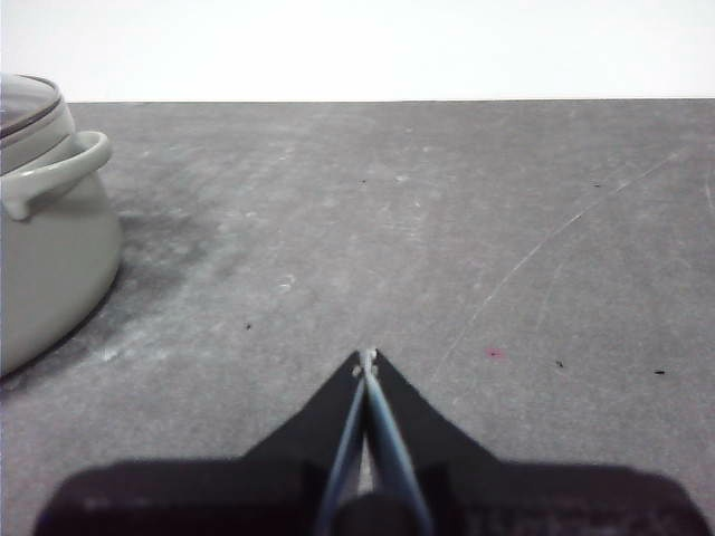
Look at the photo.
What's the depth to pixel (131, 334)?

approximately 33.5 cm

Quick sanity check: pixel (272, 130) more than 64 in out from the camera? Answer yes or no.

no

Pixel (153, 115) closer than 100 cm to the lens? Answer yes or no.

yes

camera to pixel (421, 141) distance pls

approximately 60.0 cm

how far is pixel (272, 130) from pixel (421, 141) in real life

approximately 20.6 cm

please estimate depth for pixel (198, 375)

approximately 30.0 cm

